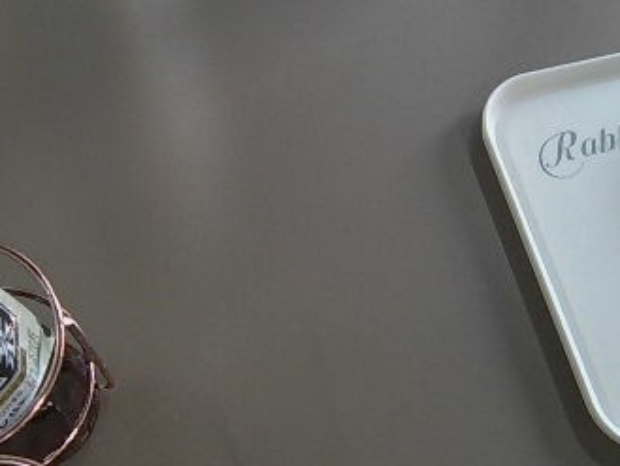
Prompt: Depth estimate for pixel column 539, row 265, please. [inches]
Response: About 18.1in

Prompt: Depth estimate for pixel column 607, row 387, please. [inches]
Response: About 17.4in

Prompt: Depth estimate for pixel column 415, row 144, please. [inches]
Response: About 19.5in

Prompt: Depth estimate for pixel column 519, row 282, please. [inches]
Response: About 18.3in

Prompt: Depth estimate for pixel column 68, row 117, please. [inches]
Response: About 19.4in

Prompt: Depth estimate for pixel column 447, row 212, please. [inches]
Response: About 18.9in

